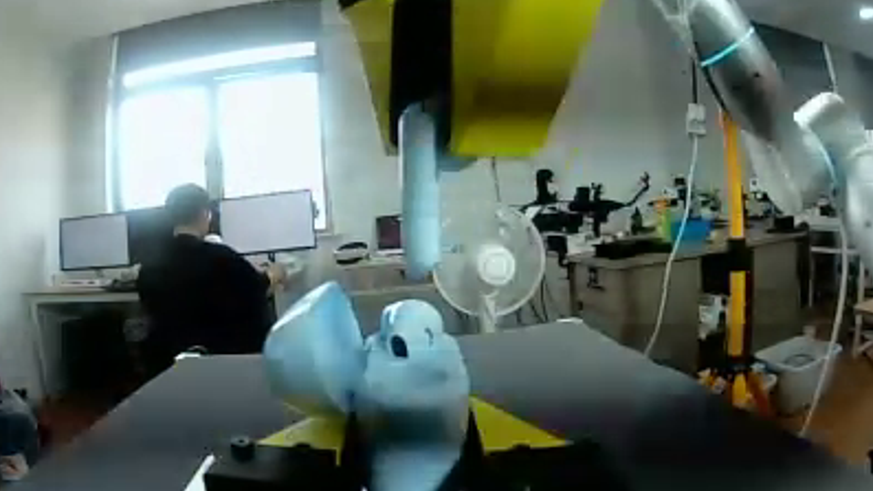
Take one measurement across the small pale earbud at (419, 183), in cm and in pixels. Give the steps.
Physical span ≈ 3.4 cm
Opposite edges: (417, 102), (423, 278)
Span in pixels = √((423 - 417)² + (278 - 102)²) = 176 px
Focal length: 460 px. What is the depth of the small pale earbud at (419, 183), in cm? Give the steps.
Distance = focal length × physical span / span in pixels = 460 × 3.4 / 176 = 8.9 cm
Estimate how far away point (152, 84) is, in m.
2.825
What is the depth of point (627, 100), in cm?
284.4
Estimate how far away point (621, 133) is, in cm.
285.1
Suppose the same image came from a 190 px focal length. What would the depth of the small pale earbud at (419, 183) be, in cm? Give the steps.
Distance = focal length × physical span / span in pixels = 190 × 3.4 / 176 = 3.7 cm
